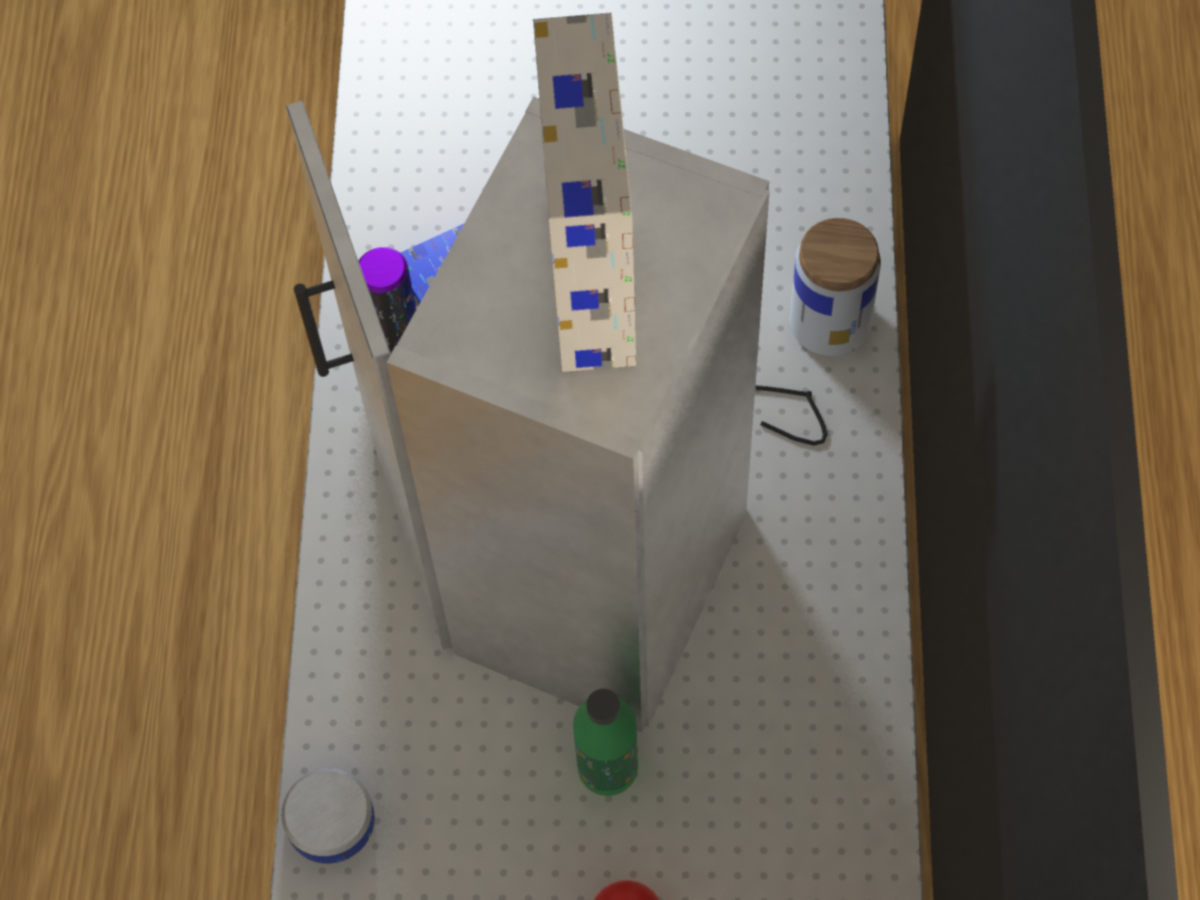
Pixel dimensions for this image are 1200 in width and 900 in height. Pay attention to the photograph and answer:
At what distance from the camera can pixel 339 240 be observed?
176.8cm

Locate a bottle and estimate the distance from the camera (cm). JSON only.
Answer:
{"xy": [606, 743], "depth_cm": 207.5}

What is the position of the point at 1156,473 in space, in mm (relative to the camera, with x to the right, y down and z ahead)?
(736, 31, 3049)

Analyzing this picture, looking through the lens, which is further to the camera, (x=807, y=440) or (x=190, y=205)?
(x=190, y=205)

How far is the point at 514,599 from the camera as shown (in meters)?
2.049

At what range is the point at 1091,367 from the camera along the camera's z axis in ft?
5.770

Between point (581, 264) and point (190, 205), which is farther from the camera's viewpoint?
point (190, 205)

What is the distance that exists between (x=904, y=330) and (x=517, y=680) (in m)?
1.106

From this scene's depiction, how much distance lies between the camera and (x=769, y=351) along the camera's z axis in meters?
2.400

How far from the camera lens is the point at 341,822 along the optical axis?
2152 millimetres

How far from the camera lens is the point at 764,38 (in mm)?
2575

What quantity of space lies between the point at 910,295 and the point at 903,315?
0.051 metres

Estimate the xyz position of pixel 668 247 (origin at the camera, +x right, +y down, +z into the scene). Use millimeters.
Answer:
(52, -154, 1757)

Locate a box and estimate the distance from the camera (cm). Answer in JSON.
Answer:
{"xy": [587, 190], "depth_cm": 152.8}

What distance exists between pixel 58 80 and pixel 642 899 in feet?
5.917

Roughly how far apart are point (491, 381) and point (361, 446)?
2.217 ft

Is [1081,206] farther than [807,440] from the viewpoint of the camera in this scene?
No

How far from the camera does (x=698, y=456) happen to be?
1.919 meters

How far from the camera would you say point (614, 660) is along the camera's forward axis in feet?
6.807
